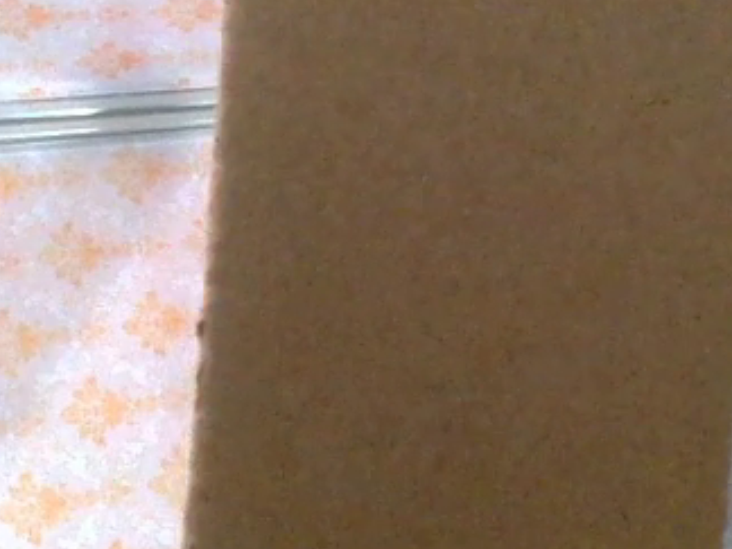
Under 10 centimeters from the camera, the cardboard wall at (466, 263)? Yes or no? Yes.
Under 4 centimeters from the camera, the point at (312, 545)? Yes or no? No.
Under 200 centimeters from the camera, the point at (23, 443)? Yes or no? Yes.
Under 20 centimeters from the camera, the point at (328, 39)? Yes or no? Yes.
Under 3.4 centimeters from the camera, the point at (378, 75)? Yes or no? No.
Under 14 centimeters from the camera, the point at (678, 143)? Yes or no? Yes.
